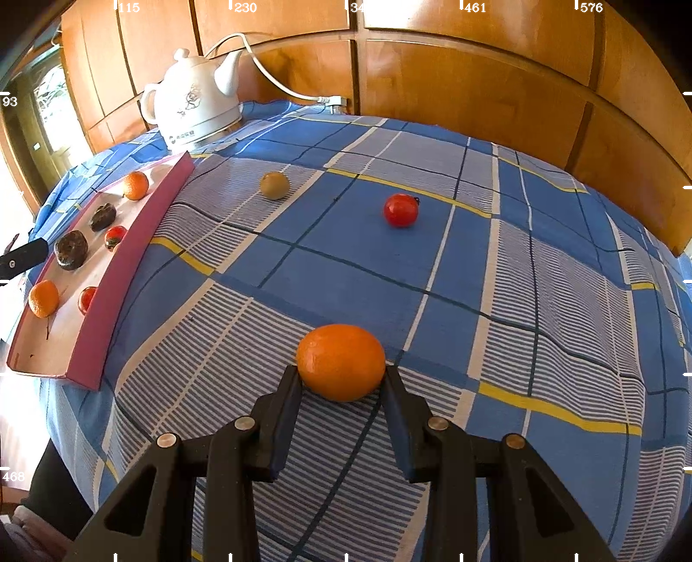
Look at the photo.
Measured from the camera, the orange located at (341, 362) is 4 in away.
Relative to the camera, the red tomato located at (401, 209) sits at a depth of 7 in.
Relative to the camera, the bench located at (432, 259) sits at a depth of 7 in.
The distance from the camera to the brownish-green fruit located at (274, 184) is 8 in.
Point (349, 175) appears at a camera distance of 9 in.
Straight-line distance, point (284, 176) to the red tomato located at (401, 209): 4 in.
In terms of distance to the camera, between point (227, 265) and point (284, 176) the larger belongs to point (284, 176).
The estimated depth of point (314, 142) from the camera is 11 in.
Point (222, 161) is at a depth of 11 in.
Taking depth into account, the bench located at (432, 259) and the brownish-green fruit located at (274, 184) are 6 in apart.
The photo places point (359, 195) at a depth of 9 in.
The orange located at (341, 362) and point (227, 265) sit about 5 in from each other.
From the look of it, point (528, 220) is 8 in from the camera.
